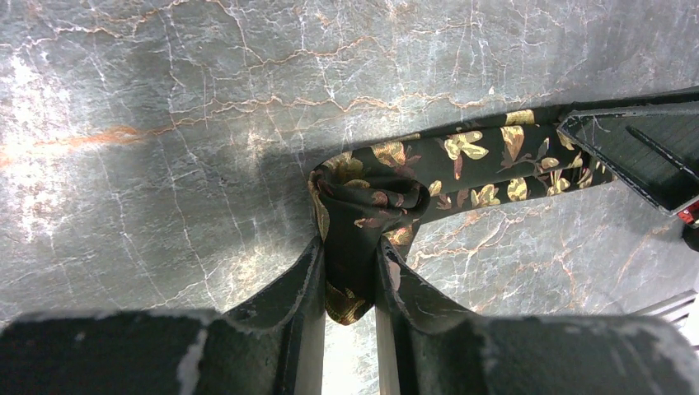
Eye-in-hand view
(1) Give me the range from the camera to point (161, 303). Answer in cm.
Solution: 14.0 cm from the camera.
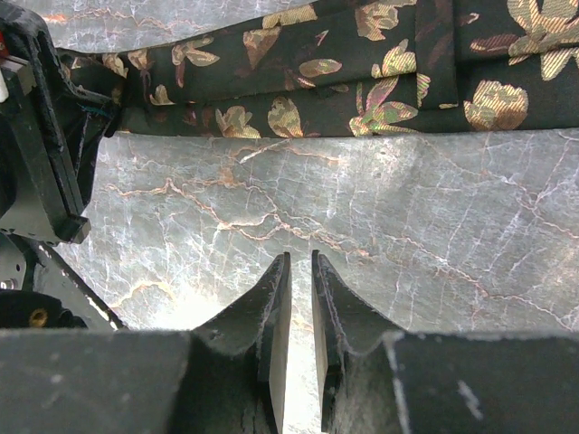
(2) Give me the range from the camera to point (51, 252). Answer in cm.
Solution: 32.1 cm from the camera.
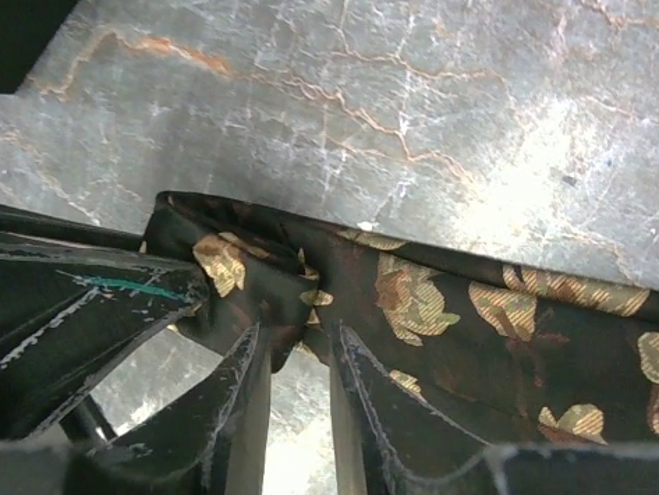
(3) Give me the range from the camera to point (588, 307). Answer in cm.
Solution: 15.4 cm from the camera.
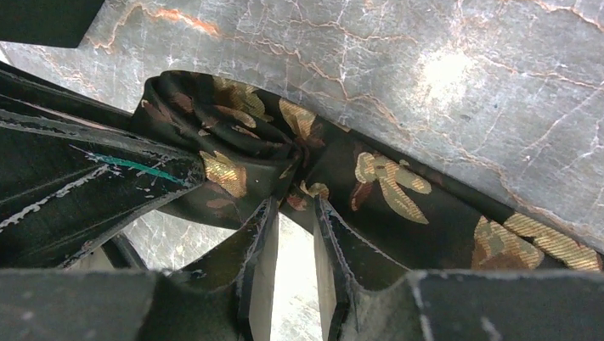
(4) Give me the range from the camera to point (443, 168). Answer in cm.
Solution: 13.6 cm from the camera.
